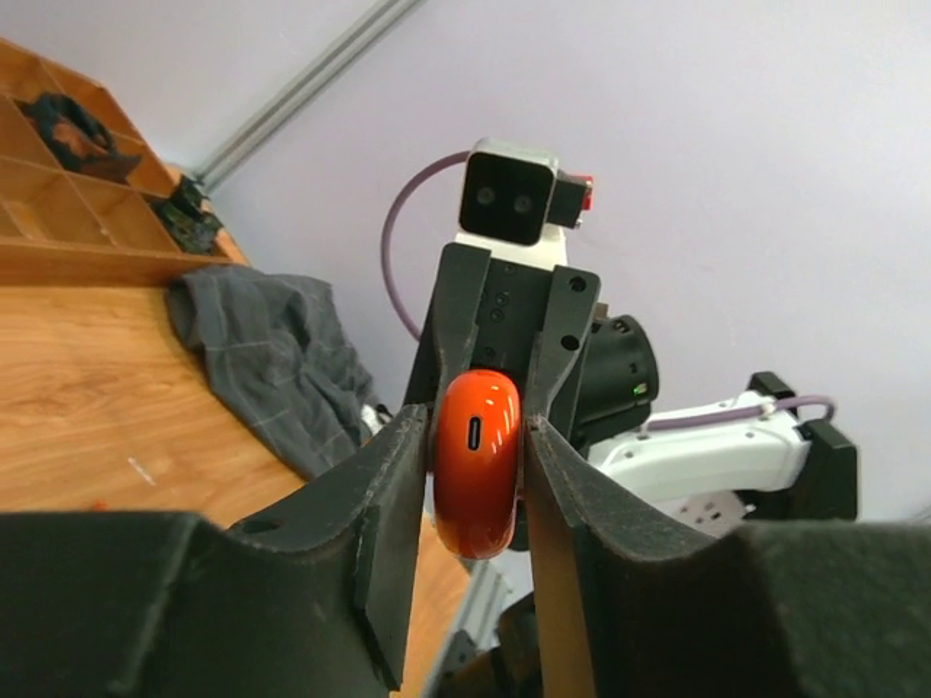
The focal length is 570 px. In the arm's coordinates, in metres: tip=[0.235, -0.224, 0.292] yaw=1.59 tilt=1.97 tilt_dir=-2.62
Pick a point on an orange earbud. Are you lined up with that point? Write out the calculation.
Orange earbud: at (476, 447)
Where the gripper would land if it went straight down: below the image
Gap right in the image ≈ 0.000 m
Gap up in the image ≈ -0.020 m (measured in the arm's xy plane; from this camera angle, the point appears above the landing spot)
Image right, in the arm's axes = (cos(yaw), sin(yaw)) = (cos(1.59), sin(1.59)) = (-0.019, 1.000)
Image up, in the arm's axes = (-sin(yaw), cos(yaw)) = (-1.000, -0.019)
Move = gap right · image right + gap up · image up = 0.000 · (-0.019, 1.000) + (-0.020) · (-1.000, -0.019) = (0.020, 0.000) m
Target = tip + move = (0.235, -0.224) + (0.020, 0.000) = (0.255, -0.224) m
Length of the move = √(0.020² + 0.000²) = 0.02000 m
Lined up (within 0.02 m)? 0.02000 ≥ 0.02, so no
